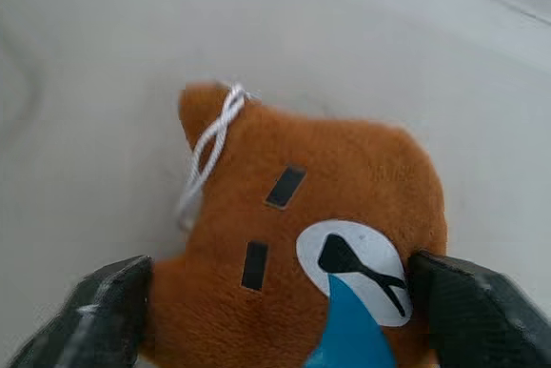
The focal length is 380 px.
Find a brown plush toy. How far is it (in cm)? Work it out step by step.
Location: (306, 195)
Edges: (156, 265), (408, 301)
Size in pixels = √((408 - 156)² + (301 - 265)²) = 255 px
True size ≈ 6.4 cm
Distance = focal length · true size / size in pixels = 380 · 6.4 / 255 = 9.5 cm
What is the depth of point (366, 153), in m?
0.101
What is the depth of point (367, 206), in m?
0.095
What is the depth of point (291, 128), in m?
0.106
